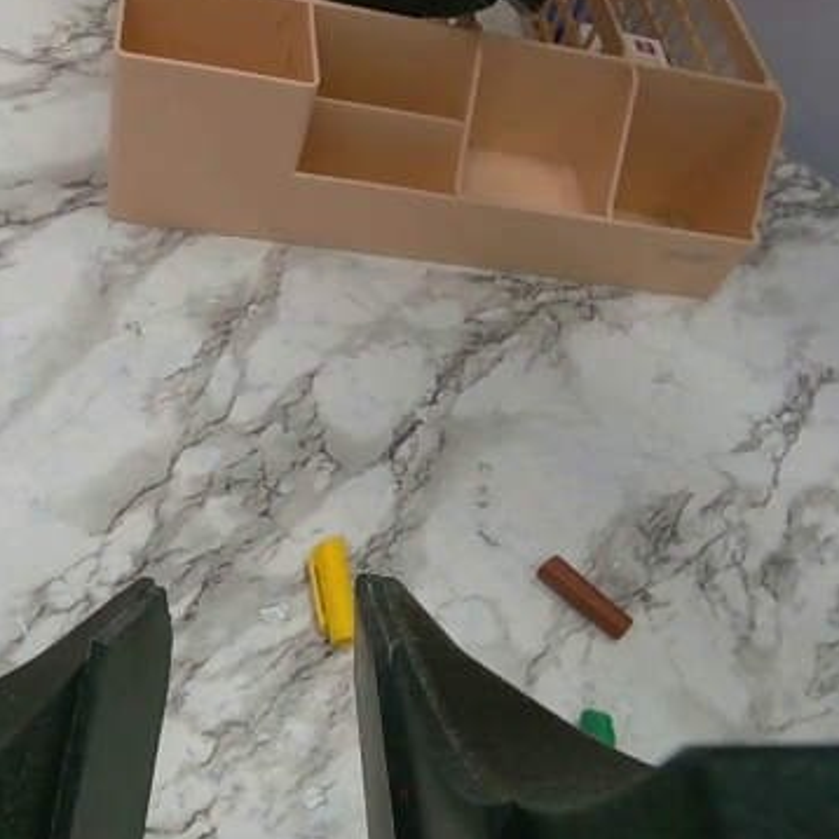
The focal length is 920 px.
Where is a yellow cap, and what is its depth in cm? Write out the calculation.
Location: (329, 558)
Opposite edges: (325, 540), (340, 642)
Apparent size = sqrt((340 - 325)**2 + (642 - 540)**2) = 103 px
Physical size ~ 4.0 cm
Depth = focal length * physical size / apparent size = 920 * 4.0 / 103 = 35.7 cm
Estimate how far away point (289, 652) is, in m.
0.339
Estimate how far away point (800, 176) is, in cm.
58.6
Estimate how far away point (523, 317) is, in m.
0.461
